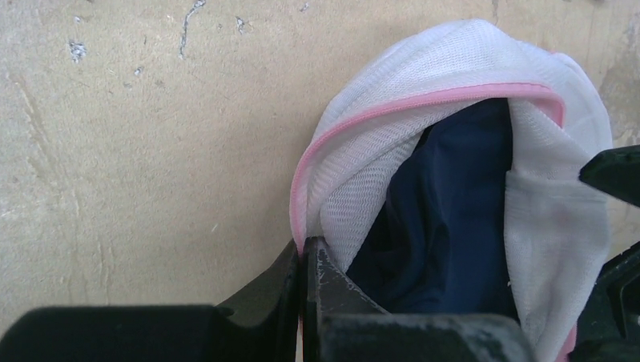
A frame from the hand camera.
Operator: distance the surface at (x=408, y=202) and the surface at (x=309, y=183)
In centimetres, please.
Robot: 3.9 cm.
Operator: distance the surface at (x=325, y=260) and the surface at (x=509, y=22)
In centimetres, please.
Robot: 24.1 cm.
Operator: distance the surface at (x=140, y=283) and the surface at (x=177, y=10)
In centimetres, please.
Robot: 12.3 cm.
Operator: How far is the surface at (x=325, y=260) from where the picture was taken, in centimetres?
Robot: 11.3 cm.
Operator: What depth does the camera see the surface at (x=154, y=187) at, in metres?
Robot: 0.154 m.
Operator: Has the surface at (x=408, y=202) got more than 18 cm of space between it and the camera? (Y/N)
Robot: N.
